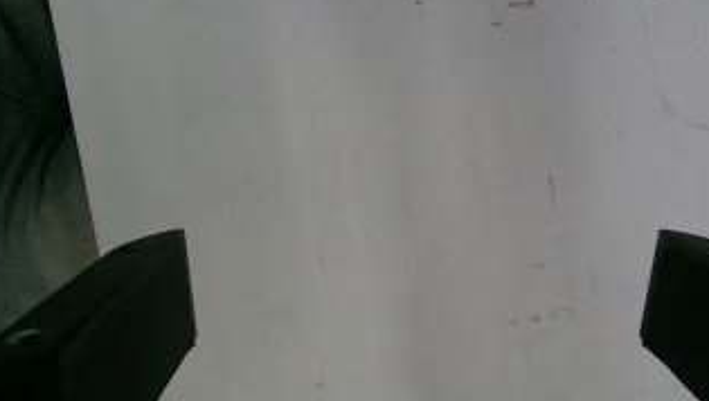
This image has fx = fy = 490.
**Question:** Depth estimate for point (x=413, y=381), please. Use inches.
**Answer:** 9.8 in

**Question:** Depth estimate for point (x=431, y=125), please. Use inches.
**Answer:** 9.9 in

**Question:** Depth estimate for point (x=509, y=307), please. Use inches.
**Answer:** 9.8 in

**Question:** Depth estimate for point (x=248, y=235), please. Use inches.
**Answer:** 10.0 in

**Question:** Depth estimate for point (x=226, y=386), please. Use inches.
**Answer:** 10.0 in

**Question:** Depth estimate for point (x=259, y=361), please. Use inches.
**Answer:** 9.9 in

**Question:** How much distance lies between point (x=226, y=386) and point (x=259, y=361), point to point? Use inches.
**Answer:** 0.9 in

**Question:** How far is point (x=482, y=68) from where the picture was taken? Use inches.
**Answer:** 9.9 in

